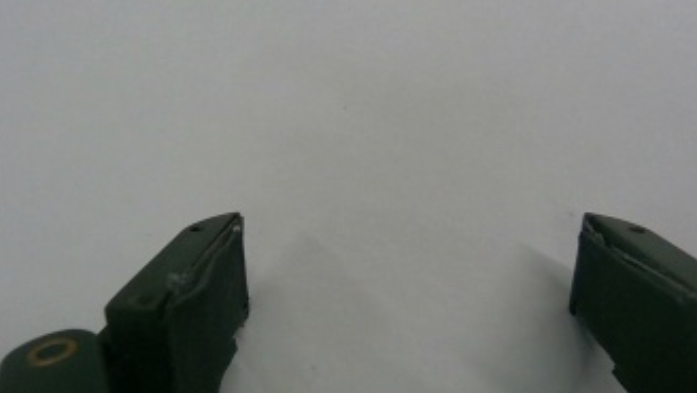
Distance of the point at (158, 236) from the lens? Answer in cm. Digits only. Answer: 11.7
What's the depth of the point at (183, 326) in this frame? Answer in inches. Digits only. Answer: 2.5
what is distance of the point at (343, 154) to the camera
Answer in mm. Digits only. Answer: 127
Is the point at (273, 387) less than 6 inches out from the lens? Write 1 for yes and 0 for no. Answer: 1
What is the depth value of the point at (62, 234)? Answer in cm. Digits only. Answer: 11.8
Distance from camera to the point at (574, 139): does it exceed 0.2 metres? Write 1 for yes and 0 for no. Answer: 0
